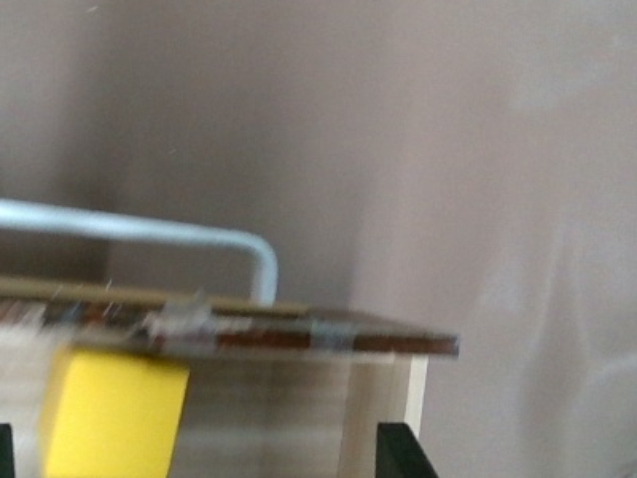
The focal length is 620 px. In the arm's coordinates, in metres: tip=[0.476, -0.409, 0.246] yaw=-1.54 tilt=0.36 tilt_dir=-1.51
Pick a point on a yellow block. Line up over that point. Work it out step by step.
Yellow block: at (113, 405)
Where the gripper would land: (131, 354)
Offset right in the image ≈ -0.008 m
Offset up in the image ≈ -0.021 m
Image right, in the arm's axes = (cos(yaw), sin(yaw)) = (cos(-1.54), sin(-1.54)) = (0.031, -1.000)
Image up, in the arm's axes = (-sin(yaw), cos(yaw)) = (1.000, 0.031)
Move = offset right × image right + offset up × image up = -0.008 × (0.031, -1.000) + (-0.021) × (1.000, 0.031) = (-0.021, 0.007) m
Target = tip + move = (0.476, -0.409) + (-0.021, 0.007) = (0.455, -0.402) m
Length of the move = √((-0.021)² + 0.007²) = 0.022 m
Lined up to begin with (within 0.02 m)? 0.022 ≥ 0.02, so no
